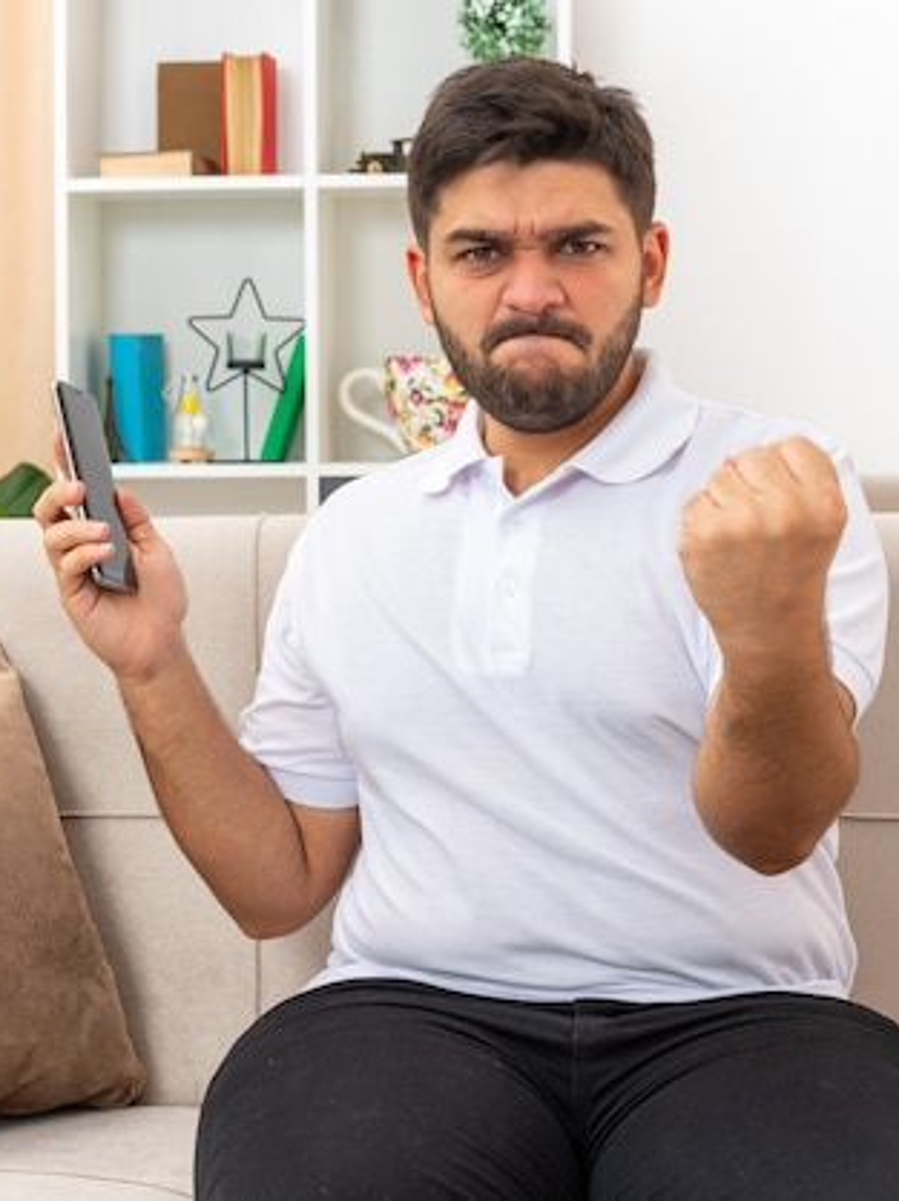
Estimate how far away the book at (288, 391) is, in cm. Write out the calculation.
Edges: (305, 333), (265, 462)
Real span ≈ 23.0 cm
Apparent span = sqrt((305 - 265)^2 + (462 - 333)^2) = 135 px
Focal length ≈ 2080 px
Distance from the camera = focal length * real span / apparent span = 2080 * 23.0 / 135 = 354.4 cm
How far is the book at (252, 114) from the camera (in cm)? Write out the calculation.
Edges: (249, 54), (250, 175)
Real span ≈ 20.8 cm
Apparent span = sqrt((250 - 249)^2 + (175 - 54)^2) = 121 px
Distance from the camera = focal length * real span / apparent span = 2080 * 20.8 / 121 = 357.6 cm
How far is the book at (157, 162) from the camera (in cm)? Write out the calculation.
Edges: (99, 165), (213, 162)
Real span ≈ 19.3 cm
Apparent span = sqrt((213 - 99)^2 + (165 - 162)^2) = 114 px
Distance from the camera = focal length * real span / apparent span = 2080 * 19.3 / 114 = 352.1 cm
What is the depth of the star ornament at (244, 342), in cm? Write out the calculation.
Edges: (185, 321), (303, 321)
Real span ≈ 20.9 cm
Apparent span = 303 - 185 = 118 px
Distance from the camera = focal length * real span / apparent span = 2080 * 20.9 / 118 = 368.4 cm
